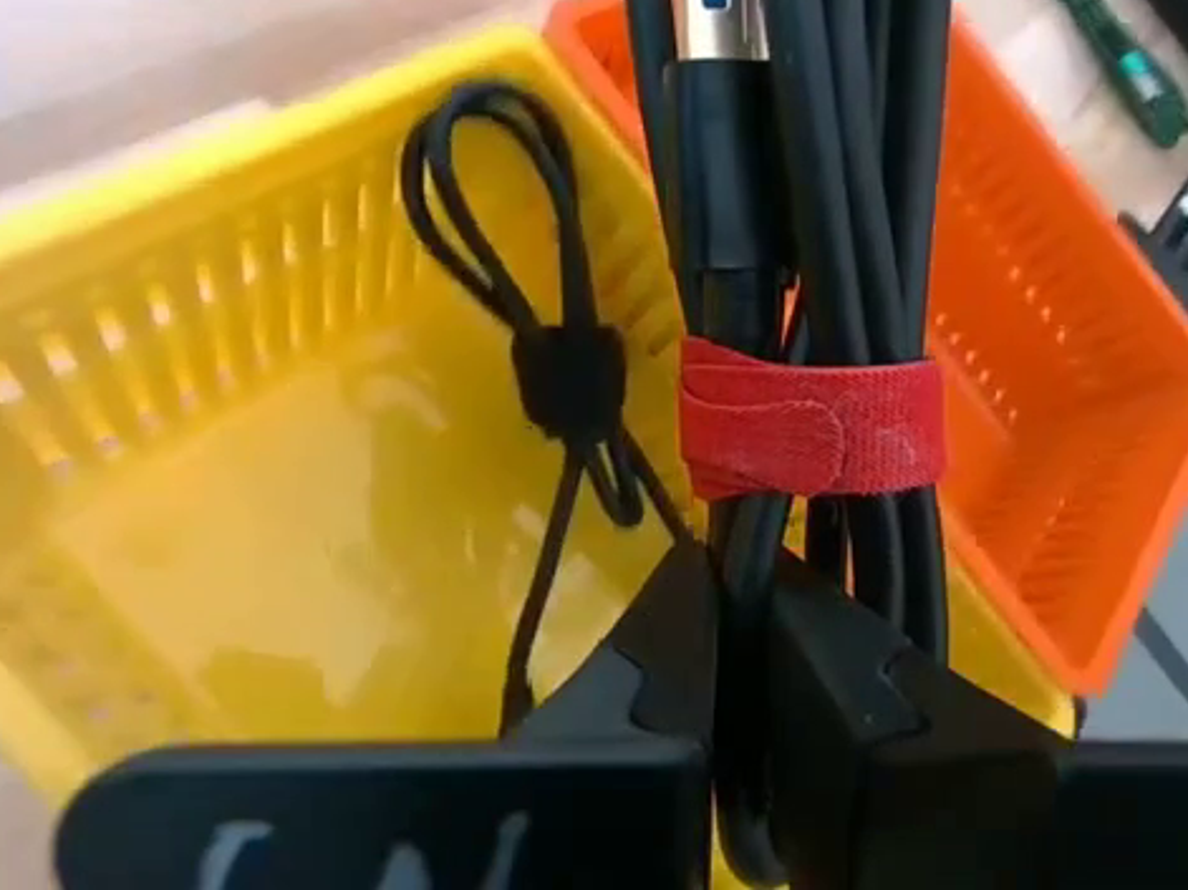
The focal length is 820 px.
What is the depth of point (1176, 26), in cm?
42.7
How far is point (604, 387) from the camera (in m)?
0.153
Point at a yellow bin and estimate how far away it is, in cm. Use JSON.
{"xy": [150, 260], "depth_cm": 10.8}
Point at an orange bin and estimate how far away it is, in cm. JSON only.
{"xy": [1058, 311], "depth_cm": 21.9}
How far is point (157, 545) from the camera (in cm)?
14.3
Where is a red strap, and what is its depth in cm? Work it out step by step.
Position in the image: (810, 424)
Edges: (682, 418), (944, 418)
Size in pixels = 944 - 682 = 262 px
Real size ≈ 2.9 cm
Depth = focal length * real size / size in pixels = 820 * 2.9 / 262 = 9.1 cm
